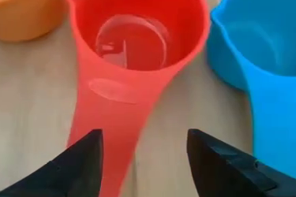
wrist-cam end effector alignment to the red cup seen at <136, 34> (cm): 0 left, 3 up
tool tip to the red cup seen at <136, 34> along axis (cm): 9
